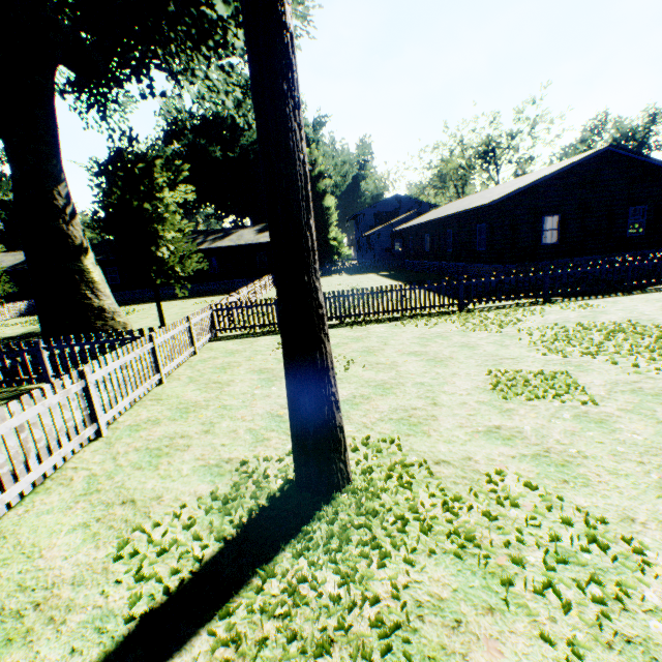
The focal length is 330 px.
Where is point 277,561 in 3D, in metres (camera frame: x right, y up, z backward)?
(-0.50, -2.15, -3.10)

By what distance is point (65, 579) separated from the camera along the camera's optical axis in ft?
10.4

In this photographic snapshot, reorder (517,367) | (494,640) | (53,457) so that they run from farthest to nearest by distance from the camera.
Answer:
(517,367), (53,457), (494,640)

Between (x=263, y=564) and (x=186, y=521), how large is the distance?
1195 millimetres

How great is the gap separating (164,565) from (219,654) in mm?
1122

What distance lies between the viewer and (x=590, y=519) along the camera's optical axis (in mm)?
3238

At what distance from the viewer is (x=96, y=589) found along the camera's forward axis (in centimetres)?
305

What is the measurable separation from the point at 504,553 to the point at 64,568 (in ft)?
13.9

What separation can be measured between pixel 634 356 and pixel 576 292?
26.2 ft

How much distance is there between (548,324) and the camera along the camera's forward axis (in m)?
10.1

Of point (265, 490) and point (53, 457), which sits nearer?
point (265, 490)

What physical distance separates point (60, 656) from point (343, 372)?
599cm

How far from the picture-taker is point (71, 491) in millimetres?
4484

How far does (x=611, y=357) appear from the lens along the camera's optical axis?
6.96 meters

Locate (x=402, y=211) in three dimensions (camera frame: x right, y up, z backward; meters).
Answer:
(10.85, 18.04, -49.97)

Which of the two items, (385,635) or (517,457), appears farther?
(517,457)

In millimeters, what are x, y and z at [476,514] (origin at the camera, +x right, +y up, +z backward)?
(1508, -1906, -3436)

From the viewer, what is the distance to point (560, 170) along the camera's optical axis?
56.7 feet

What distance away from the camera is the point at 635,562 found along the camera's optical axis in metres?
2.79

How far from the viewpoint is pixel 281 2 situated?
2.79 m

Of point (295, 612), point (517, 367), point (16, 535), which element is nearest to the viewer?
point (295, 612)

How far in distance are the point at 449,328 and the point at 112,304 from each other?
1465 centimetres

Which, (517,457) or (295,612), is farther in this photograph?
(517,457)
